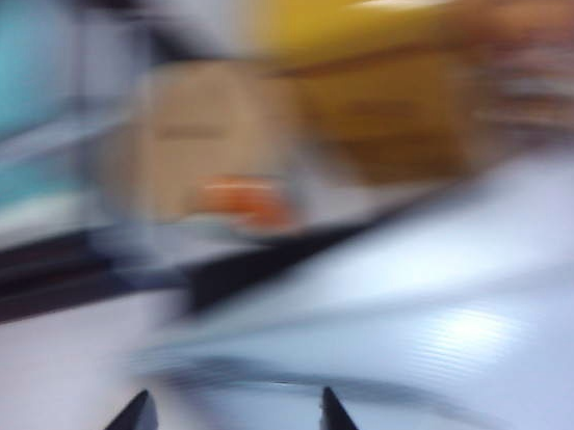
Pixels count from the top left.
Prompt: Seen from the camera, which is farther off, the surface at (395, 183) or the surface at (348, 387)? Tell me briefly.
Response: The surface at (395, 183), I'd say.

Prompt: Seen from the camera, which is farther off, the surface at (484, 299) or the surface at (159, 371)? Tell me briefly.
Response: The surface at (159, 371), I'd say.

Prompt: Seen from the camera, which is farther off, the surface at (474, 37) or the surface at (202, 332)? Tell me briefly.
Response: The surface at (202, 332), I'd say.

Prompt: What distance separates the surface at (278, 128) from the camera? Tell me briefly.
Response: Maybe 25.3 cm.

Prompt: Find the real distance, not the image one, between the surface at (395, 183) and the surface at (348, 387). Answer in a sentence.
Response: The distance is about 12.7 cm.

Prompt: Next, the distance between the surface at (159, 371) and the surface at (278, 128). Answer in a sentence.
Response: It's about 15.3 cm.

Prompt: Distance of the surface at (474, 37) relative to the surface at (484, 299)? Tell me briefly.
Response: Looks like 12.4 cm.

